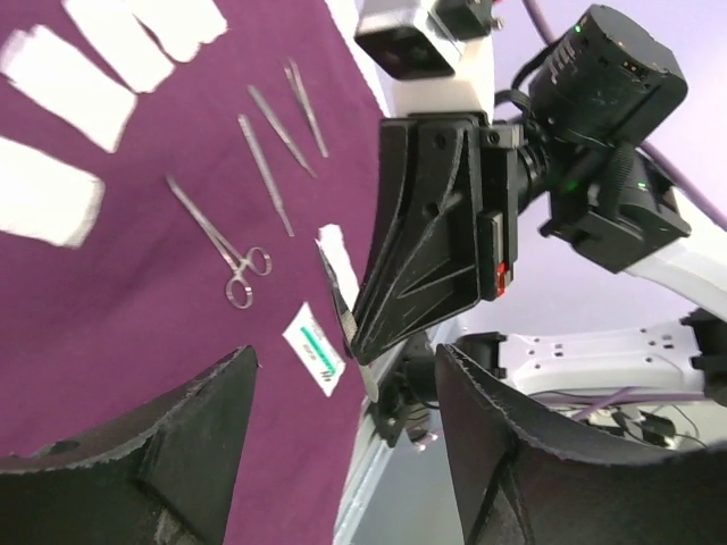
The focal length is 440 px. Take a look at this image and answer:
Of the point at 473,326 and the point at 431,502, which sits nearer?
the point at 431,502

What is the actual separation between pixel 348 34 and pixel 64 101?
0.454m

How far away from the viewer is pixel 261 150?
0.434 metres

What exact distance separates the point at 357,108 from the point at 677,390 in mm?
508

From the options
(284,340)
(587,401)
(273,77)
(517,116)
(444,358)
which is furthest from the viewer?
(587,401)

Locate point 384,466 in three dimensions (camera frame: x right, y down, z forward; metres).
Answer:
(0.017, 0.234, 0.544)

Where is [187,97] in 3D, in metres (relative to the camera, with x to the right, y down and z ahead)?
(-0.151, -0.148, 0.363)

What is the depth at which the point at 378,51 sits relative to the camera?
0.214 meters

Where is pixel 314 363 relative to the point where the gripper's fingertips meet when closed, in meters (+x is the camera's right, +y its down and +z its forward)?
(-0.050, 0.065, 0.305)

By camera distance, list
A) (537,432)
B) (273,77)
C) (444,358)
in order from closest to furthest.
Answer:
(537,432) → (444,358) → (273,77)

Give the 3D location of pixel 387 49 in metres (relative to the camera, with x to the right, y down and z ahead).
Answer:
(0.008, -0.108, 0.210)

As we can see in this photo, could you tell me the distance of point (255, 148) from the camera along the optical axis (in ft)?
1.396

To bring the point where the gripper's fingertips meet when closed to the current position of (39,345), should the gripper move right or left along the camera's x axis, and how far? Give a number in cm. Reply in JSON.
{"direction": "left", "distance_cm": 17.7}

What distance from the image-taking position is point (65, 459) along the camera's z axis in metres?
0.062

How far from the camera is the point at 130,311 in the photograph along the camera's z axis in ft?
0.961

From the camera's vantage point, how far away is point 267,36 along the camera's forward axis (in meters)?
0.466

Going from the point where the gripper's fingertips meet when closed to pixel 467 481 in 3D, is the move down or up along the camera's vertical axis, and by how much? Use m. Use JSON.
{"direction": "down", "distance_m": 0.025}

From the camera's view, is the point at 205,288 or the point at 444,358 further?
the point at 205,288

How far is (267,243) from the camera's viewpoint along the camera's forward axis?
421 mm

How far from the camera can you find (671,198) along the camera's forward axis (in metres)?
0.311

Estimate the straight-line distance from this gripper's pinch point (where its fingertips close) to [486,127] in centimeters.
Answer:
13.1

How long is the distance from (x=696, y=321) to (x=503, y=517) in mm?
462

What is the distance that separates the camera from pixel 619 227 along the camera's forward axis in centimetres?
28.2

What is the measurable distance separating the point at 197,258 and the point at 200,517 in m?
0.279

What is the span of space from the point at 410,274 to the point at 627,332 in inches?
14.12

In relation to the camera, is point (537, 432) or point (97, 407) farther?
point (97, 407)

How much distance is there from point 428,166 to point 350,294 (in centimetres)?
32.0
